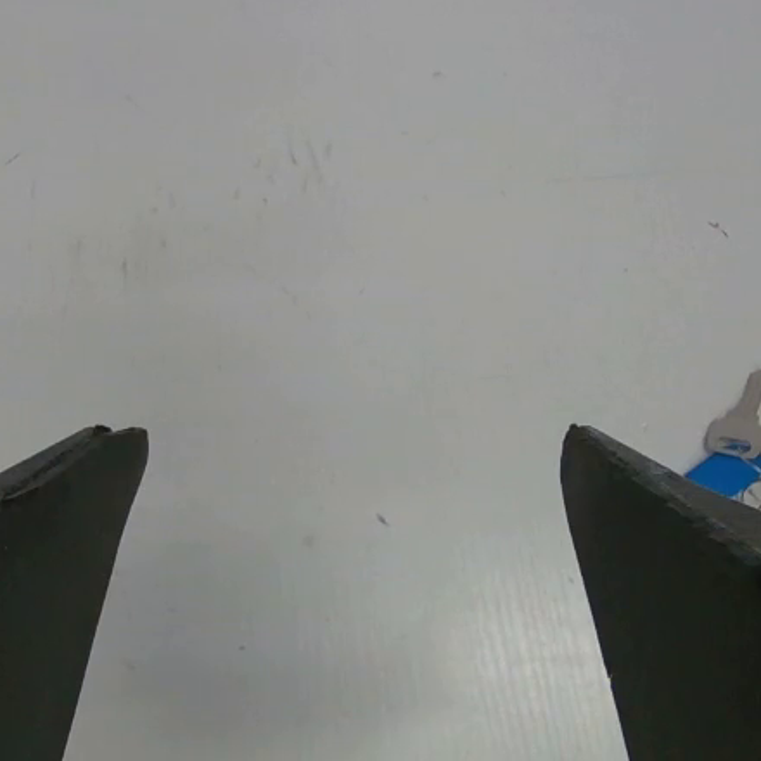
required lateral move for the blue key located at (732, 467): right
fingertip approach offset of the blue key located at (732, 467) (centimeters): 10.1
